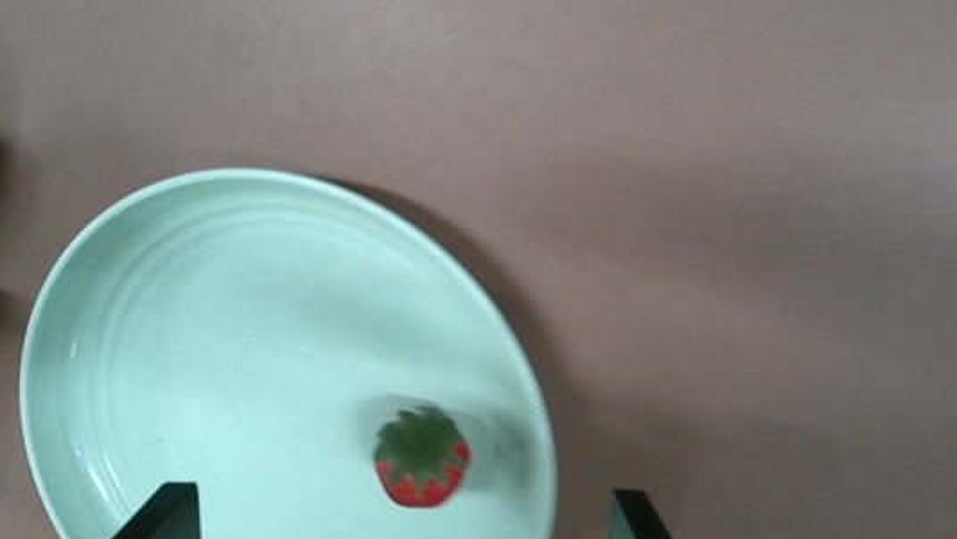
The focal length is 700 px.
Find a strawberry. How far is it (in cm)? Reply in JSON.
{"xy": [421, 455], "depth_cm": 22.3}
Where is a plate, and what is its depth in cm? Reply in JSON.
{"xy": [234, 327], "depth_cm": 25.8}
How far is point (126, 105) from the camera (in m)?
0.252
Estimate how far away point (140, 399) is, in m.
0.272
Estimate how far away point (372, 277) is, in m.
0.239
